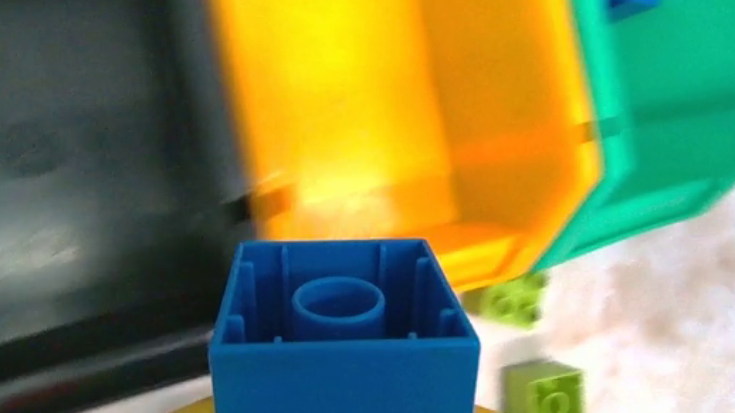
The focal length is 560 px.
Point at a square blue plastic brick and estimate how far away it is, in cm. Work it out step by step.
Position in the image: (345, 349)
Edges: (214, 401), (473, 401)
Apparent span = 473 − 214 = 259 px
Actual span ≈ 3.0 cm
Depth = focal length × actual span ÷ apparent span = 560 × 3.0 ÷ 259 = 6.5 cm
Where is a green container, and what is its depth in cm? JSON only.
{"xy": [693, 88], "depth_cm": 27.1}
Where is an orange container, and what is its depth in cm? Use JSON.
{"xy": [399, 41], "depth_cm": 25.0}
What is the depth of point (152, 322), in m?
0.20
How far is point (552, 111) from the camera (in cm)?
19.8
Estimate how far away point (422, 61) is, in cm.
25.4
